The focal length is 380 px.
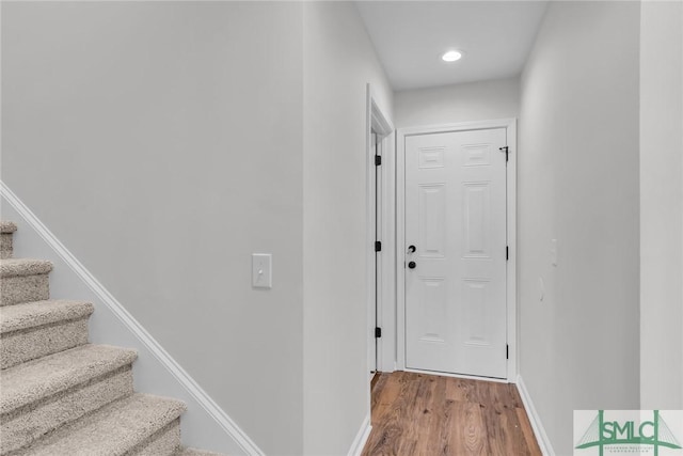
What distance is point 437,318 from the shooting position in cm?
318

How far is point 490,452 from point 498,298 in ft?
4.04

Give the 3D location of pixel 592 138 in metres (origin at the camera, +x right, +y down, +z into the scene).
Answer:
(0.89, -0.32, 1.36)

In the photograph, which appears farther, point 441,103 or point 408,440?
point 441,103

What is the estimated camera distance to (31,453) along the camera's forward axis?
1.23m

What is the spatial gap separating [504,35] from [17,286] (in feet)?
9.44

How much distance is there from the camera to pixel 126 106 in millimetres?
1669

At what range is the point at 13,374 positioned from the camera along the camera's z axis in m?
1.35

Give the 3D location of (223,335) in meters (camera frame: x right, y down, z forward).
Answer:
(-0.47, 0.43, 1.52)

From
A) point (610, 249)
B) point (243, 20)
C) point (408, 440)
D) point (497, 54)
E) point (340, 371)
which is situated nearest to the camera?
point (610, 249)

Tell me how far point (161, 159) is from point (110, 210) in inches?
13.8

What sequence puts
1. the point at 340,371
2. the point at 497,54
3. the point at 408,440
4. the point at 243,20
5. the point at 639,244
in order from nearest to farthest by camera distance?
1. the point at 639,244
2. the point at 243,20
3. the point at 340,371
4. the point at 408,440
5. the point at 497,54

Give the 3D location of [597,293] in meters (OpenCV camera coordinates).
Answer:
(0.87, 0.22, 1.30)

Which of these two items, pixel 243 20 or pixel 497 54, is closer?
pixel 243 20

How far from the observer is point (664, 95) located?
39.6 inches

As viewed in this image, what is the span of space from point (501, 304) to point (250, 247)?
229 centimetres

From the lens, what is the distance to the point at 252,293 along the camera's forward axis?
1.47 meters

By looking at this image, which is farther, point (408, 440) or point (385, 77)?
point (385, 77)

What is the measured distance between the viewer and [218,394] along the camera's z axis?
1547mm

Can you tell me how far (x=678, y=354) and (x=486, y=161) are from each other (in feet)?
7.29

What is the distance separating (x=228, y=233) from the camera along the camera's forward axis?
4.90ft

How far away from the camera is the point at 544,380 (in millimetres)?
2070

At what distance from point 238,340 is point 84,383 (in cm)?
58
